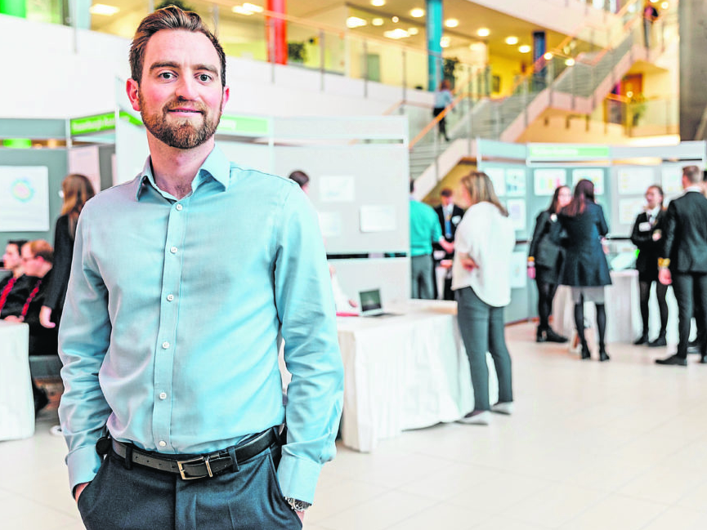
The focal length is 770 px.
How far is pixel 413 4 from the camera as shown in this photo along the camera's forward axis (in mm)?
16995

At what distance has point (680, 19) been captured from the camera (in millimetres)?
12544

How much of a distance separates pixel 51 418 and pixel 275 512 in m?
4.29

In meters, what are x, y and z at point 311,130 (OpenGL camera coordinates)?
(-0.39, 1.25, -7.08)

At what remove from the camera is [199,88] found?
1.45m

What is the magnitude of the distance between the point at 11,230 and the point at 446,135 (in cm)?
802

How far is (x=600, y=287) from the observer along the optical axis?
686 centimetres

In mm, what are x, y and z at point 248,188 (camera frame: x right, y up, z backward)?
(-204, 150, -1490)

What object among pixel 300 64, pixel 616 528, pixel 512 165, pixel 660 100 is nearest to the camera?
pixel 616 528

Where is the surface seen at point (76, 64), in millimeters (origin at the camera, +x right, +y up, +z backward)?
(-3161, 2285, -8647)

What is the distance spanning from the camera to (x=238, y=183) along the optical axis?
4.94 ft

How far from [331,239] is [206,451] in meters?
5.75

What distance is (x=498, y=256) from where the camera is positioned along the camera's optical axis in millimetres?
4953

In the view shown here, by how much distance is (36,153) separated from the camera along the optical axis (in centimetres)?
615

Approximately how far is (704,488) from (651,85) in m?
21.1

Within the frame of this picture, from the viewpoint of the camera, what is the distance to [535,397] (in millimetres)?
5673

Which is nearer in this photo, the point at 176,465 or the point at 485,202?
the point at 176,465

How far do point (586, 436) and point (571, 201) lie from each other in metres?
2.88

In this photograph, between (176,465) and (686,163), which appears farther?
(686,163)

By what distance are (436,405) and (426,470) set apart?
86 centimetres

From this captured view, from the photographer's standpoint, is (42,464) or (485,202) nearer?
(42,464)

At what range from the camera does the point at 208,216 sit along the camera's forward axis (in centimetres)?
146

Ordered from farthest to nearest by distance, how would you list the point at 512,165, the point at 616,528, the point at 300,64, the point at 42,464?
the point at 300,64, the point at 512,165, the point at 42,464, the point at 616,528
